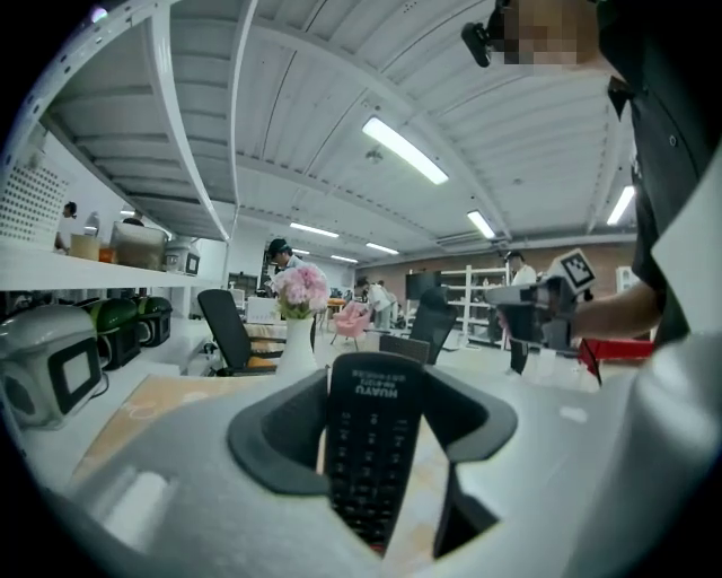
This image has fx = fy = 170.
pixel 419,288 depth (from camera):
413.1 cm
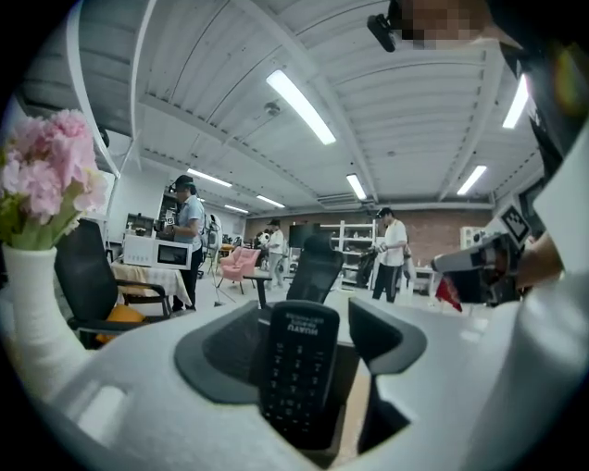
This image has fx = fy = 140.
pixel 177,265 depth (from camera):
108.4 cm
